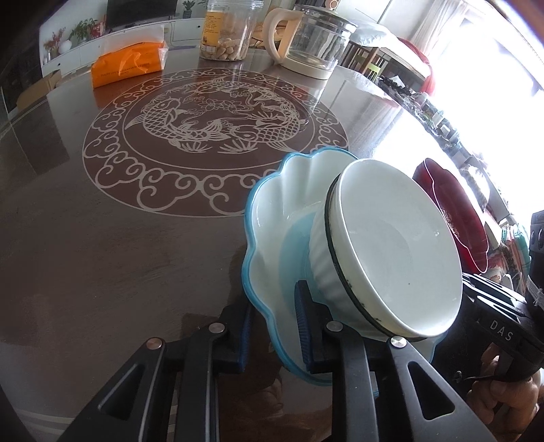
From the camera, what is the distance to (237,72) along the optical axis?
0.297 meters

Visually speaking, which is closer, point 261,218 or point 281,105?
point 261,218

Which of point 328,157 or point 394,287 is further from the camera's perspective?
point 328,157

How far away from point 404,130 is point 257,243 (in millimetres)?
518

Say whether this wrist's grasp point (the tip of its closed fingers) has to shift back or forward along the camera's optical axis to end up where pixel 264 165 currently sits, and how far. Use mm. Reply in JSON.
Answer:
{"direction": "forward", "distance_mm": 65}

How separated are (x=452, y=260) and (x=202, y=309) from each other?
7.02 inches

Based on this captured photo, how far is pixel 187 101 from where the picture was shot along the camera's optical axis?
0.716 ft

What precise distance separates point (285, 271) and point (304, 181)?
0.067 meters

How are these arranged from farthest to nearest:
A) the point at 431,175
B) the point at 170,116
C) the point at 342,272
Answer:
the point at 431,175 → the point at 170,116 → the point at 342,272

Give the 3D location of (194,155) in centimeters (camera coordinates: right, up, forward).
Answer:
(-7.7, 7.5, 18.0)

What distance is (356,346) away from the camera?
0.065m

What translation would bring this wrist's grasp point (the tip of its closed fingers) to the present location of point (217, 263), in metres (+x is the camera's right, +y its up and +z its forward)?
(-0.040, 0.014, 0.011)

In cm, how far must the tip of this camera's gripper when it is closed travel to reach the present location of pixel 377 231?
7.9

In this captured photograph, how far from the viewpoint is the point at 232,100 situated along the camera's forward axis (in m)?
0.240

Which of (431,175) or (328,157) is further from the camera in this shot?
(431,175)

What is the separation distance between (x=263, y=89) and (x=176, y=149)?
0.199m

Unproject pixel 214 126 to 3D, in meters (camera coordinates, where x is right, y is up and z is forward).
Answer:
(-0.068, 0.120, 0.205)

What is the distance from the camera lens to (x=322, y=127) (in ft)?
0.871

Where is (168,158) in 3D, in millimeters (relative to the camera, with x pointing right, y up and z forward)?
(-101, 71, 170)

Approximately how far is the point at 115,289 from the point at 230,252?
3.59 inches

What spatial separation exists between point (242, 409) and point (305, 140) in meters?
0.272

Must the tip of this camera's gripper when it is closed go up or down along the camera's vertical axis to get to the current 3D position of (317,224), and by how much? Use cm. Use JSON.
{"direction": "up", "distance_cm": 4.0}

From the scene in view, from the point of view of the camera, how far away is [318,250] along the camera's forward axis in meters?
0.103

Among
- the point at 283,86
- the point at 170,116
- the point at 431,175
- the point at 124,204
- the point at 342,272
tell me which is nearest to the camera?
the point at 342,272

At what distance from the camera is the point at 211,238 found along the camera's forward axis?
0.487 feet

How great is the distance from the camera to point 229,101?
0.238 metres

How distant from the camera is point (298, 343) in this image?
0.088 meters
